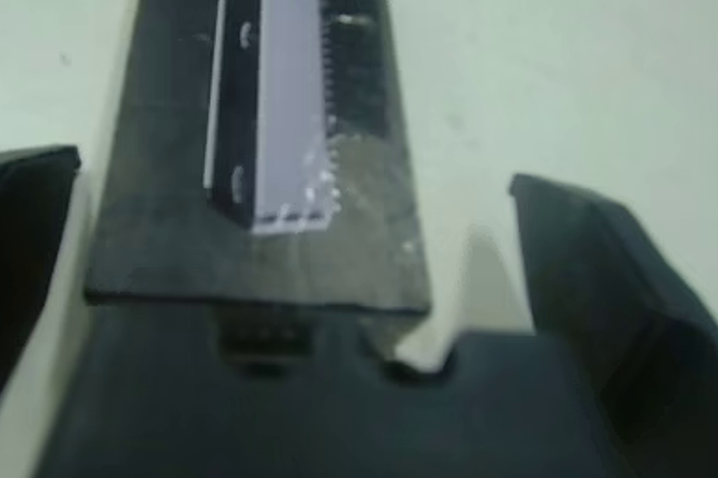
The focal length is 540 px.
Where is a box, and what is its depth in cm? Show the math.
Pixel: (261, 189)
Opposite edges: (123, 85), (401, 103)
Size in the image = √((401 - 123)² + (103 - 85)²) = 279 px
Physical size ≈ 5.4 cm
Depth = focal length × physical size / size in the image = 540 × 5.4 / 279 = 10.5 cm
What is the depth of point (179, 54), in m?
0.107
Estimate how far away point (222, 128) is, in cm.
10.0
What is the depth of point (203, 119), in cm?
10.1
